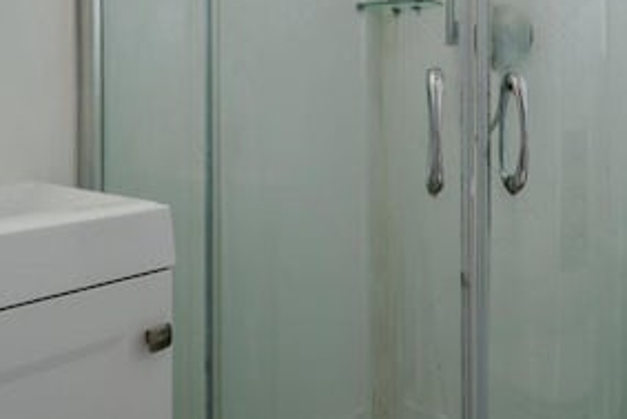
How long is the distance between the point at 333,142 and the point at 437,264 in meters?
0.30

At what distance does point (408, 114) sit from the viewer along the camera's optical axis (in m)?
0.98

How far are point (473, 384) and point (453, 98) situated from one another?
0.42 m

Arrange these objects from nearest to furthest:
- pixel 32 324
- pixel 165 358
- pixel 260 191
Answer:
pixel 32 324 → pixel 165 358 → pixel 260 191

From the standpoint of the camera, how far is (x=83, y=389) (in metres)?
0.84

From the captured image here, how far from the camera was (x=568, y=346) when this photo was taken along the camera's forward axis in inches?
40.0

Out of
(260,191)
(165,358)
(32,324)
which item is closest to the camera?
(32,324)

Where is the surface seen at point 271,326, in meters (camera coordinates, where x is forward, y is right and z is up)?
(1.19, -0.07, -0.21)

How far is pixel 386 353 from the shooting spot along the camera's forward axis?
43.9 inches

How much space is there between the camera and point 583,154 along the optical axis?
0.97 meters

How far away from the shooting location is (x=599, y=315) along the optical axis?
3.38 feet

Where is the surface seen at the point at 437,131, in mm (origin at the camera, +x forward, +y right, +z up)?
(908, 195, 122)

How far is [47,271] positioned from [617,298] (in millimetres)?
886

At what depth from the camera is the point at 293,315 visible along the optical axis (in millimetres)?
1188

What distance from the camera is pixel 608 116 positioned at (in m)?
0.97

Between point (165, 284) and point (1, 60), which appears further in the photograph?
point (1, 60)

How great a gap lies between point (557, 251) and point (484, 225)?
0.21 m

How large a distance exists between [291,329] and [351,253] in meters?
0.18

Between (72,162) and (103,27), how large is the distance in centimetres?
27

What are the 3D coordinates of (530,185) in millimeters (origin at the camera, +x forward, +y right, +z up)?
(937, 350, 41)

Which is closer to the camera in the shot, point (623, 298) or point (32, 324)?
point (32, 324)

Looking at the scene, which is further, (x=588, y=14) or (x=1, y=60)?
(x=1, y=60)

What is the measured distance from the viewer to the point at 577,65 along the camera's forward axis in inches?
37.0
